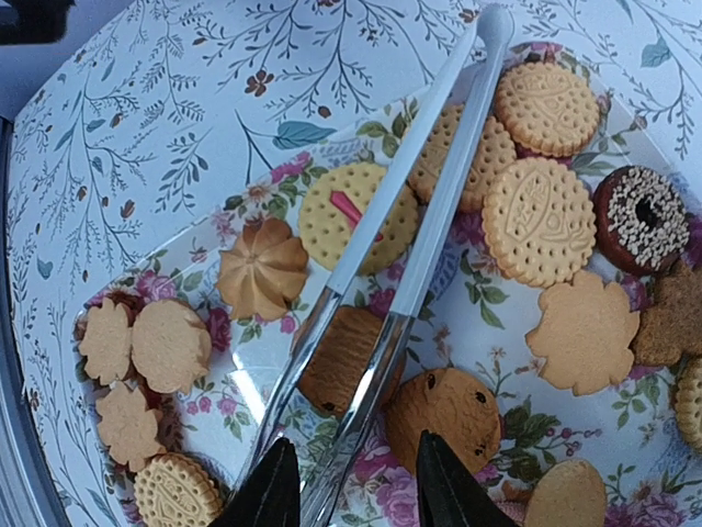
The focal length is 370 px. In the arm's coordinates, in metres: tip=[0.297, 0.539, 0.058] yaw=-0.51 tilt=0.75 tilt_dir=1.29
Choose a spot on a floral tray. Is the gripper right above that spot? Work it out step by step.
Floral tray: at (622, 428)
Going straight down, the gripper lands at: (377, 431)
Offset right in the picture ≈ 0.096 m
Offset up in the picture ≈ -0.010 m
Picture right, in the arm's axes = (cos(yaw), sin(yaw)) = (cos(-0.51), sin(-0.51)) = (0.873, -0.488)
Picture up, in the arm's axes = (-sin(yaw), cos(yaw)) = (0.488, 0.873)
Move = offset right * picture right + offset up * picture up = 0.096 * (0.873, -0.488) + (-0.010) * (0.488, 0.873) = (0.079, -0.056) m
New position = tip + move = (0.297, 0.539) + (0.079, -0.056) = (0.376, 0.483) m
Length of the move = sqrt(0.079^2 + (-0.056)^2) = 0.097 m
Lined up (within 0.02 m)? 0.097 >= 0.02, so no
